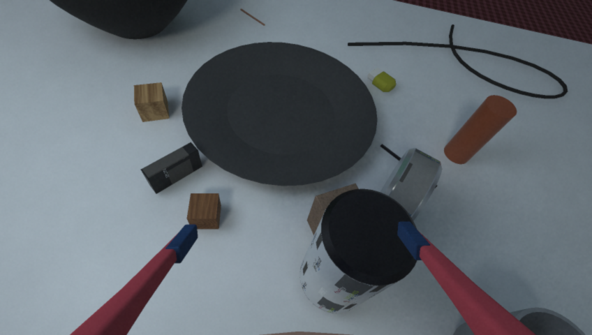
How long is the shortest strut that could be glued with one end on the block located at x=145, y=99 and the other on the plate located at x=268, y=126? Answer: 1.8 centimetres
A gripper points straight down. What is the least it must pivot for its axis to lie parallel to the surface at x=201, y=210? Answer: 90 deg
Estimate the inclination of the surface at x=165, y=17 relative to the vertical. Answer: 36 deg
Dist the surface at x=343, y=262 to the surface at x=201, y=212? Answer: 16.0 centimetres
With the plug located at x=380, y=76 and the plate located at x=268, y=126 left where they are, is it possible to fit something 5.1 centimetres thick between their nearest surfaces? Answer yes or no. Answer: No
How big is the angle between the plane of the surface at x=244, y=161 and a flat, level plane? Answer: 19 deg
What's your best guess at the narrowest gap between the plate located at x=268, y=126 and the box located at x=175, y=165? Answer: 0.4 centimetres
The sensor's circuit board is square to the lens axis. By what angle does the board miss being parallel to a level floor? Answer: 34 deg
